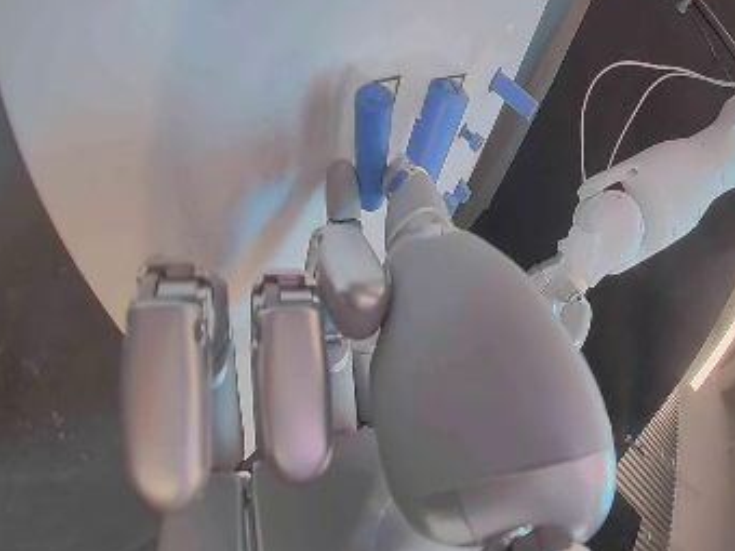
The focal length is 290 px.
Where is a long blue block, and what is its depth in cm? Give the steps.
Location: (435, 124)
Edge pixels: (418, 118), (457, 132)
Span in the image = sqrt((457 - 418)^2 + (132 - 118)^2) = 41 px
Real span: about 2.2 cm
Distance = focal length * real span / span in the image = 290 * 2.2 / 41 = 15.6 cm
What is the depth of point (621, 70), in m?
0.519
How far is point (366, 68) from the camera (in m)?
0.116
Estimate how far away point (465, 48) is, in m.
0.174
